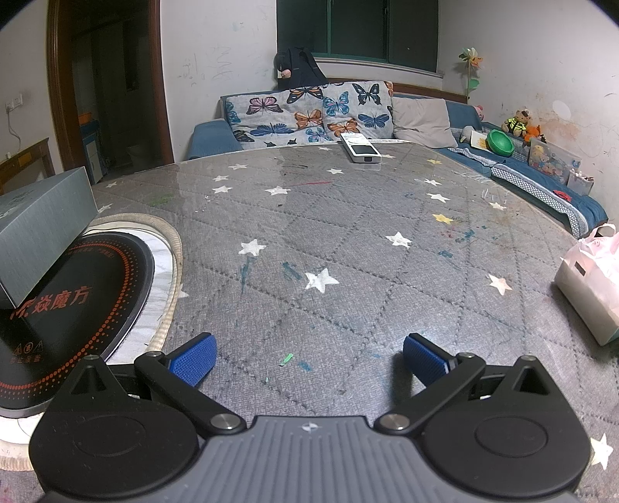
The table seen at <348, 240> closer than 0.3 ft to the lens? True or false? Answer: False
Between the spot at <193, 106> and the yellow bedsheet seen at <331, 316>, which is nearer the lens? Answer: Not in the image
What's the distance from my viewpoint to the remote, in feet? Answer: Roughly 1.5 ft
